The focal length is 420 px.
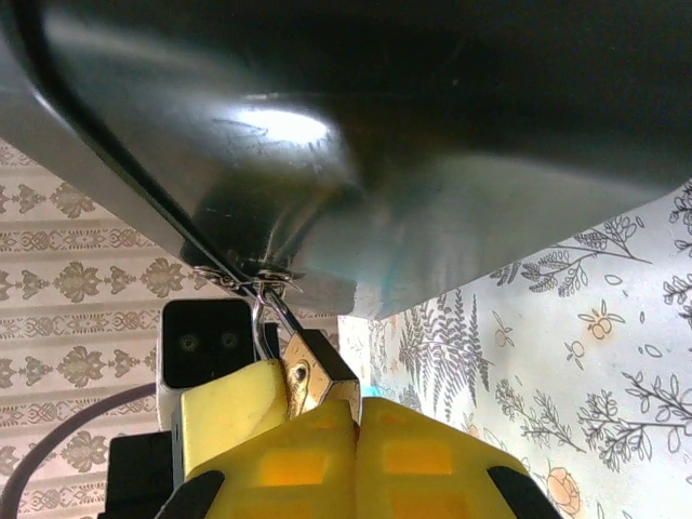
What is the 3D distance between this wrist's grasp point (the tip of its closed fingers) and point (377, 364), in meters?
0.358

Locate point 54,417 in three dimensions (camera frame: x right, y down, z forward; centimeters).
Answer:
(-49.0, 26.4, 69.3)

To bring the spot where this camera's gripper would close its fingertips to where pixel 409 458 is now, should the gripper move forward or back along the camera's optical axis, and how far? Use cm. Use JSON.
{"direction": "back", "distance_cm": 2.1}

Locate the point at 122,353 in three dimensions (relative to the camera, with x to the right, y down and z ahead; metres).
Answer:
(-0.386, 0.160, 0.714)

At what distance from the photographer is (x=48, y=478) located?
69.3 cm

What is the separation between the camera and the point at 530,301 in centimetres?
17.5

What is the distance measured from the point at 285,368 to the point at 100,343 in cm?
72.6

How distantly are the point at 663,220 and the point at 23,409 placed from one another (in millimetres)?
882

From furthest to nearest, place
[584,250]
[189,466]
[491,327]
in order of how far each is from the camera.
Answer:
[491,327], [584,250], [189,466]

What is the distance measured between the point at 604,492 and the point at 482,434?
8.5 cm

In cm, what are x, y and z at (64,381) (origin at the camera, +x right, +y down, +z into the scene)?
(-47.6, 20.4, 69.7)

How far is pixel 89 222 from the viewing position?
2.323ft

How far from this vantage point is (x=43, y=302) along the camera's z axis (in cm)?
69.4

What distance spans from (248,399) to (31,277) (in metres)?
0.765

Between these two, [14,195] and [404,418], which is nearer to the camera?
[404,418]

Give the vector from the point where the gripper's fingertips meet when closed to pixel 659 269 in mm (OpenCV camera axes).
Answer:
(85, -33, 22)

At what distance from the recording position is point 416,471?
72mm

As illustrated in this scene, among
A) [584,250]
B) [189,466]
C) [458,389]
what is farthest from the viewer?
[458,389]

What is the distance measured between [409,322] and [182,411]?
0.233 metres

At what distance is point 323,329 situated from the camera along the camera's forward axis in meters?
0.761

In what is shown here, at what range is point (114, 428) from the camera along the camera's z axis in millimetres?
710

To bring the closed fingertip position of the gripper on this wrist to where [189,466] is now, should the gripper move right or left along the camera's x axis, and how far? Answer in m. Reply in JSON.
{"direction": "left", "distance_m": 0.043}

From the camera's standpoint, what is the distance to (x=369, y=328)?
0.475 metres

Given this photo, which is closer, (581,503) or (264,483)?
(264,483)

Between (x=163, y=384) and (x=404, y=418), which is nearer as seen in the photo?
(x=404, y=418)

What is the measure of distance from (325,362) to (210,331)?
0.111m

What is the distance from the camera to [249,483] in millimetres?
61
